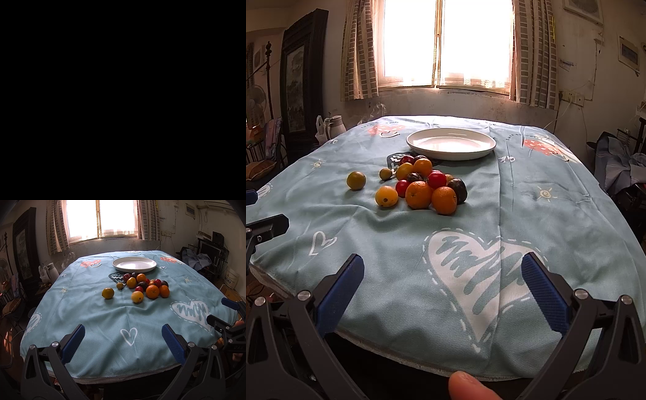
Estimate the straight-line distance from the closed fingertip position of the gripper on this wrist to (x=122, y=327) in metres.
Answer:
0.094

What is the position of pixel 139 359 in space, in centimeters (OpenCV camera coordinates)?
(3.0, 11.4, 14.5)

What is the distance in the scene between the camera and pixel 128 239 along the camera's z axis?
1.156m

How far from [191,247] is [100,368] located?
6.074ft

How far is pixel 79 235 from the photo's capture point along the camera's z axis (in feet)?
3.381

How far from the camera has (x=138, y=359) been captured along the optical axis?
0.146 meters

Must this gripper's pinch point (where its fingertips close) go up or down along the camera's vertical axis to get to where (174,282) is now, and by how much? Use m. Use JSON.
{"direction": "up", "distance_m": 0.098}

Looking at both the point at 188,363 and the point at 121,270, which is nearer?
the point at 188,363

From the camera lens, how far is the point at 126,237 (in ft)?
3.751

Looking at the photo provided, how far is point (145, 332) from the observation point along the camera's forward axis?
0.202 metres

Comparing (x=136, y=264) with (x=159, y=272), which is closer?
(x=159, y=272)

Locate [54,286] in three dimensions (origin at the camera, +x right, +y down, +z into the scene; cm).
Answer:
(-35.1, -5.6, 38.7)

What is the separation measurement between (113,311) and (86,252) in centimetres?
125.5

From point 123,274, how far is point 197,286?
369mm

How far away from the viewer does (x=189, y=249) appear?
3.281 ft

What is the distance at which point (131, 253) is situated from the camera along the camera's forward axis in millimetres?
722

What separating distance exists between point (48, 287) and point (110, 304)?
1167mm

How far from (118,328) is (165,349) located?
11.7 cm

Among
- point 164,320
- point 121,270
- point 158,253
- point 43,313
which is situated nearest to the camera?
point 164,320

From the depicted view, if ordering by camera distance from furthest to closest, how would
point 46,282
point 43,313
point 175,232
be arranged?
point 175,232 → point 46,282 → point 43,313

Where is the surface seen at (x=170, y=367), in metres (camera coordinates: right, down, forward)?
(0.094, 0.138, 0.132)

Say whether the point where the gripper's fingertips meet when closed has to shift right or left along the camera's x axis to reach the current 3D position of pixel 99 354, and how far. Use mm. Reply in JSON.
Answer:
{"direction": "left", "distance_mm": 46}

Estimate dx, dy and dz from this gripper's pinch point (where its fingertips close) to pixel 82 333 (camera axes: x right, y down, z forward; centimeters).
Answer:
(-4.9, 0.9, -3.0)

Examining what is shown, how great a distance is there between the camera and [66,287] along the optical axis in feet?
1.263

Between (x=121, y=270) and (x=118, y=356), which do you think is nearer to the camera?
(x=118, y=356)

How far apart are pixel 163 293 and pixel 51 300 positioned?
0.431m

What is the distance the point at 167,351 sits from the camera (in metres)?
0.152
